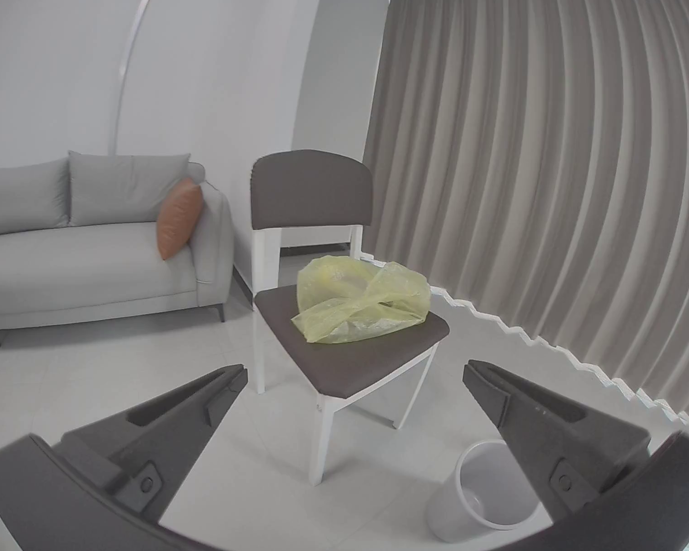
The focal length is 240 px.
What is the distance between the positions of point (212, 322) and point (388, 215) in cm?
163.0

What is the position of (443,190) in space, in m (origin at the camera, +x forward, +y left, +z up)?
(1.649, -0.766, 0.643)

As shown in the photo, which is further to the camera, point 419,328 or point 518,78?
point 518,78

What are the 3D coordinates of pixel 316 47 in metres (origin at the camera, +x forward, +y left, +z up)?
(1.377, 0.242, 1.836)

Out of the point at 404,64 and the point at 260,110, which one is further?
the point at 404,64

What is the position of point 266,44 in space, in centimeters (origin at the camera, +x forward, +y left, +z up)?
(83.3, 41.5, 117.3)

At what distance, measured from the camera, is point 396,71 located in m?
1.643

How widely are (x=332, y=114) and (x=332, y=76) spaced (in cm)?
33.8

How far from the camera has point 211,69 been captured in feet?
3.415

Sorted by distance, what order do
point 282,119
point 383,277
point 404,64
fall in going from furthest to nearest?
point 404,64 > point 282,119 > point 383,277

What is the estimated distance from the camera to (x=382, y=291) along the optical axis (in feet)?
1.623

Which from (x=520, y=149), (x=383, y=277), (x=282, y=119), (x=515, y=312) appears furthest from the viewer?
(x=515, y=312)

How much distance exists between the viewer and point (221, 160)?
1316mm

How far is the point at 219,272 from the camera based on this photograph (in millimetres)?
979

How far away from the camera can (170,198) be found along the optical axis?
2.553 feet

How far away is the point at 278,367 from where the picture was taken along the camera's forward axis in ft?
2.989

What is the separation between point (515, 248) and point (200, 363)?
1798mm

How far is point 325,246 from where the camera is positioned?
2.255m

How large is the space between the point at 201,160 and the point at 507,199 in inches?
79.50

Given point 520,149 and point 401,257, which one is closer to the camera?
point 520,149

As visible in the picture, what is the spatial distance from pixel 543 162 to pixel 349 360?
62.72 inches

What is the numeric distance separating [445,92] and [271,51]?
127.8 cm

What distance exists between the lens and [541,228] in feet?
3.687
